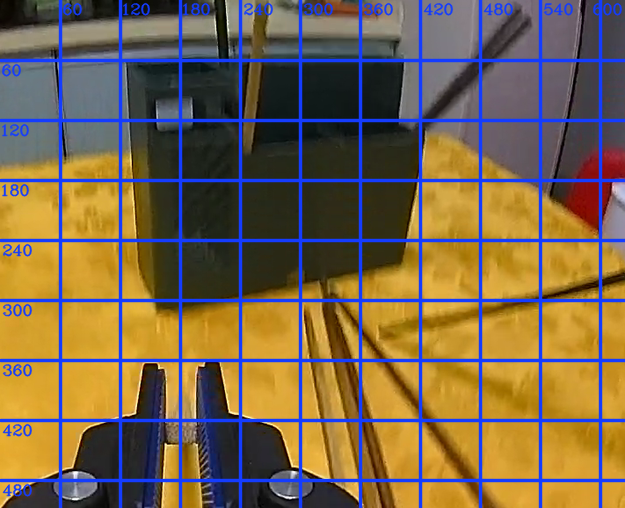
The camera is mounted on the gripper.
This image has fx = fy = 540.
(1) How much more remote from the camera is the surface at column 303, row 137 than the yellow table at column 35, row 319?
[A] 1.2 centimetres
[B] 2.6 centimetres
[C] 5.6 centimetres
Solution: C
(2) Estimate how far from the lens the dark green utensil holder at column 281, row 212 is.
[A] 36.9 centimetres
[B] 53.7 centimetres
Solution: A
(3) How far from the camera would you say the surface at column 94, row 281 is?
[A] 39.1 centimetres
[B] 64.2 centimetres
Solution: A
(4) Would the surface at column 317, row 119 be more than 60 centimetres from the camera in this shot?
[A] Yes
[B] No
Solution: B
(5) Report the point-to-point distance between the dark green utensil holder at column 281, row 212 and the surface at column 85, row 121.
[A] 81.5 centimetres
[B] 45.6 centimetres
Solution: A
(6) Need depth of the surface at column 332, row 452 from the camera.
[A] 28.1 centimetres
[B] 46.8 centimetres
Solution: A
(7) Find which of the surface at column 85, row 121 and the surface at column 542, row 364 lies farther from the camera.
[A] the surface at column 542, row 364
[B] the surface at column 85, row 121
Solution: B
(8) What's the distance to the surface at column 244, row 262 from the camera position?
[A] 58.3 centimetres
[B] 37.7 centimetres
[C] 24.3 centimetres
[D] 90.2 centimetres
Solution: B
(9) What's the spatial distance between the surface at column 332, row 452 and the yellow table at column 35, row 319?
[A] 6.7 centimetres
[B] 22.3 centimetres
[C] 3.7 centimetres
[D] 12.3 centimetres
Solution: B
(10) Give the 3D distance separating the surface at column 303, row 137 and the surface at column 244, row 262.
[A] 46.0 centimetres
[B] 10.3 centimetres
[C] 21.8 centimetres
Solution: B
